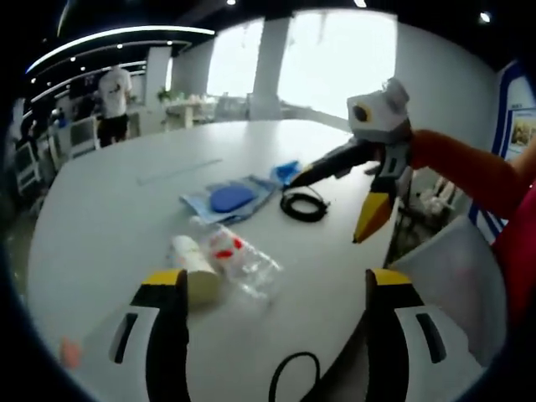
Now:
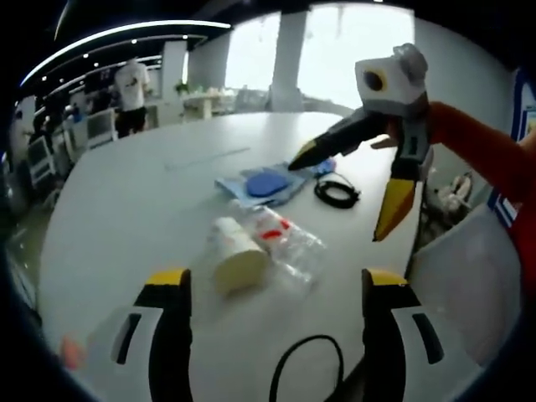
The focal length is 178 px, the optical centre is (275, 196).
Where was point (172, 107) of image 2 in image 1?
[154, 115]
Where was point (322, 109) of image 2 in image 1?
[300, 116]
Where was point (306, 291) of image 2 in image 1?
[262, 309]
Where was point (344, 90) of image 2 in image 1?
[323, 97]
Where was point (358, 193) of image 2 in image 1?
[326, 206]
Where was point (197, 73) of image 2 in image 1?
[180, 79]
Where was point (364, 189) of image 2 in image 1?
[333, 202]
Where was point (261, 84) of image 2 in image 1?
[242, 91]
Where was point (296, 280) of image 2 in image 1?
[252, 299]
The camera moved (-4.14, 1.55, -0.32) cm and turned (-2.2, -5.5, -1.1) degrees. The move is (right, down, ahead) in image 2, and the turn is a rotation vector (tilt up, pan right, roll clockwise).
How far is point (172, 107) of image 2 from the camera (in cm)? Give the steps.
In image 1: (154, 115)
Lens distortion: too large to triangulate
Depth: about 237.8 cm
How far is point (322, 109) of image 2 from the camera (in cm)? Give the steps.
In image 1: (300, 116)
Lens distortion: too large to triangulate
Depth: about 238.8 cm
